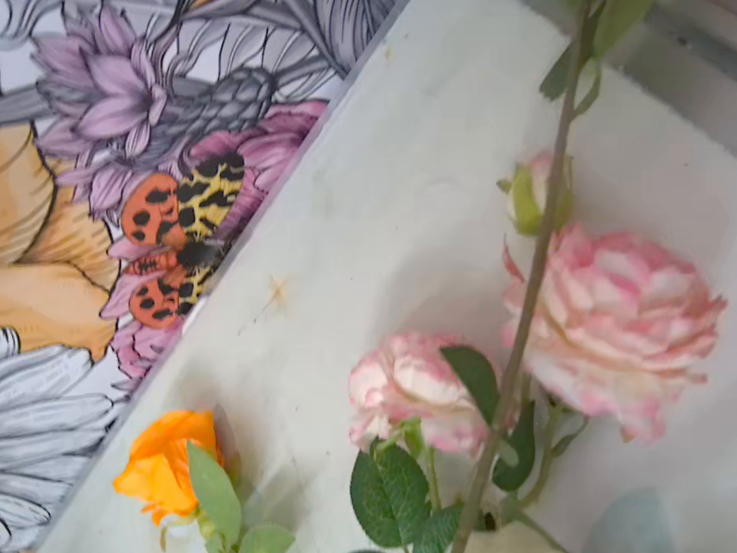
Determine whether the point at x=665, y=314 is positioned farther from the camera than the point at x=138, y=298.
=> No.
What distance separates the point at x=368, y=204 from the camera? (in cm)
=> Around 31.9 centimetres.
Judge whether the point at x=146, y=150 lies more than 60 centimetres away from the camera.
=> No.
